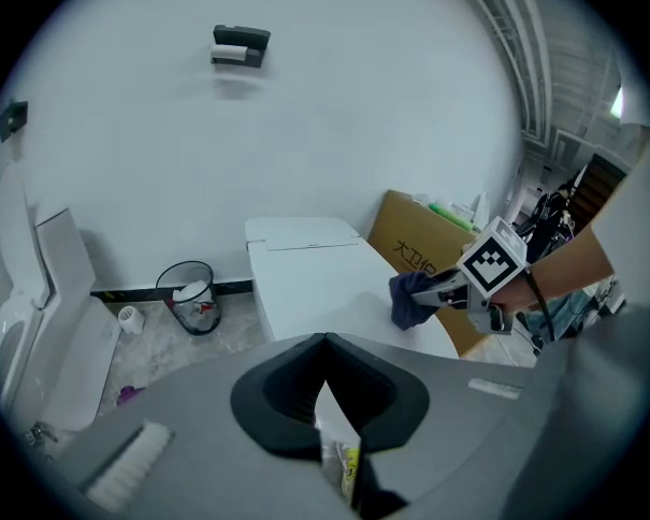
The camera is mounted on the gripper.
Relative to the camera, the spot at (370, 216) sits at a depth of 90 centimetres.
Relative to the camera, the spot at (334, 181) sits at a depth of 68 centimetres.
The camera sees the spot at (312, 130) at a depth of 51 centimetres.
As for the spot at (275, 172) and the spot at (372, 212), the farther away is the spot at (372, 212).
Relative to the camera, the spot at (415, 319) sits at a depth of 27 centimetres.
